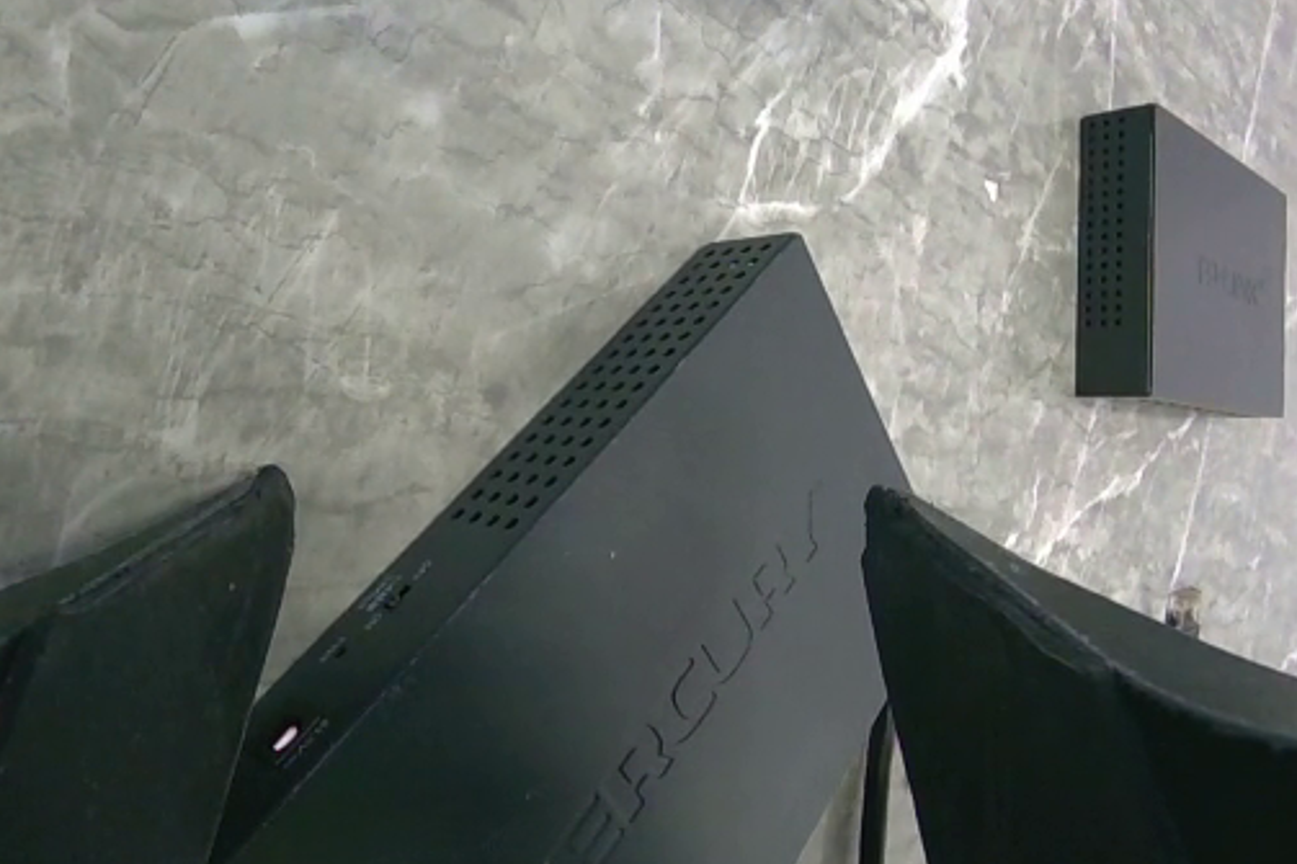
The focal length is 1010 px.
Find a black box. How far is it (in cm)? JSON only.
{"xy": [1179, 310], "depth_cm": 34.8}
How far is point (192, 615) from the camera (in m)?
0.116
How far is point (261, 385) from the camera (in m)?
0.152
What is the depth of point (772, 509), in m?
0.190
